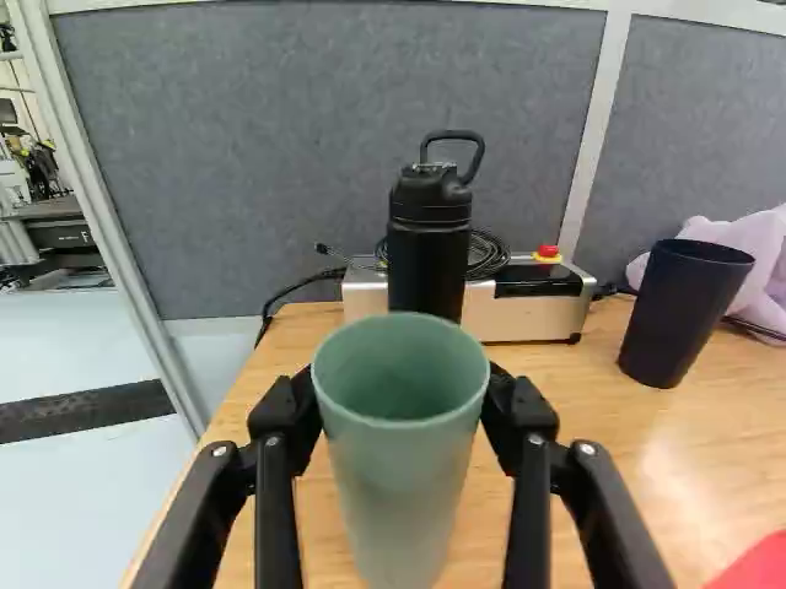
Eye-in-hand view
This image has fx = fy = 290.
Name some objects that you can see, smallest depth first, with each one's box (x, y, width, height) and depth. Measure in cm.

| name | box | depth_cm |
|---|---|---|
| black water bottle | [387, 130, 98, 193] | 21.9 |
| silver control box | [341, 254, 256, 90] | 39.8 |
| black coiled cable | [375, 228, 136, 53] | 40.0 |
| red object | [538, 244, 21, 14] | 46.2 |
| black coiled cable | [254, 266, 92, 81] | 48.8 |

